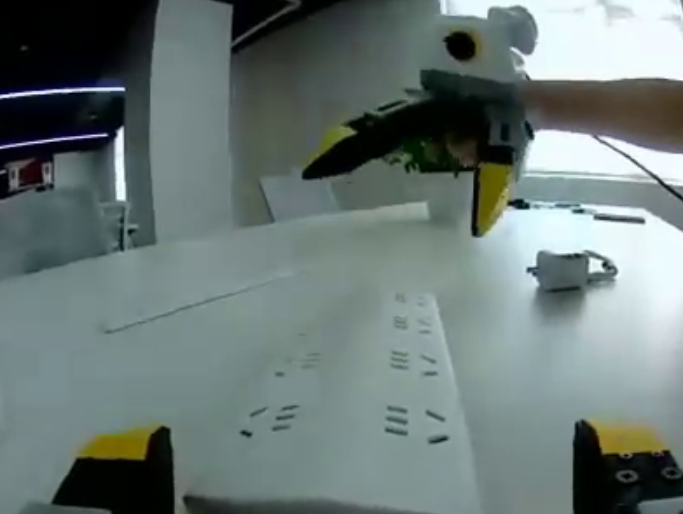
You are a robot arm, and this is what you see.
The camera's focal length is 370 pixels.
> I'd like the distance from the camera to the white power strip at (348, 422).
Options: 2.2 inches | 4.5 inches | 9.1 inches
4.5 inches
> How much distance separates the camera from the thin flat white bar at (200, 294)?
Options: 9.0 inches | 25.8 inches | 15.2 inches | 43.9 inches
15.2 inches
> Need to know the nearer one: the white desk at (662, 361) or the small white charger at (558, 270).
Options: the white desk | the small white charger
the white desk
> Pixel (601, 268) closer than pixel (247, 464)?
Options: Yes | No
No
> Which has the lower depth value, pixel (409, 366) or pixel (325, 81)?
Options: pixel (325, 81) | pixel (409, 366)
pixel (409, 366)
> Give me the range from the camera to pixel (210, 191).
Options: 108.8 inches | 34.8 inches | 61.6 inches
108.8 inches
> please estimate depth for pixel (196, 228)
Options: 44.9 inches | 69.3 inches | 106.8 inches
106.8 inches
